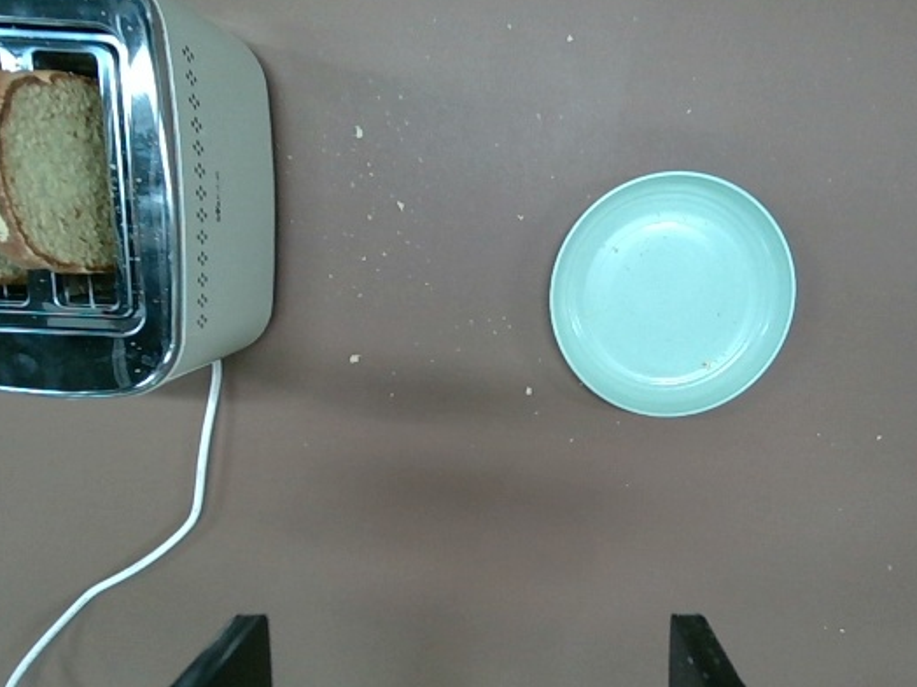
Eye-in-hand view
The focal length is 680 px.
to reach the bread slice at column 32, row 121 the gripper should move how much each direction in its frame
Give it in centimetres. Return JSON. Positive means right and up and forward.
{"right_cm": -24, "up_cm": 17, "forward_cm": 20}

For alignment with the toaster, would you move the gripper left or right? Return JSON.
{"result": "left"}

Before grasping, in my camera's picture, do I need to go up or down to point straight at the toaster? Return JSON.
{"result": "up"}

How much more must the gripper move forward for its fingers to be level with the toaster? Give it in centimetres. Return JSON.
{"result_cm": 25}

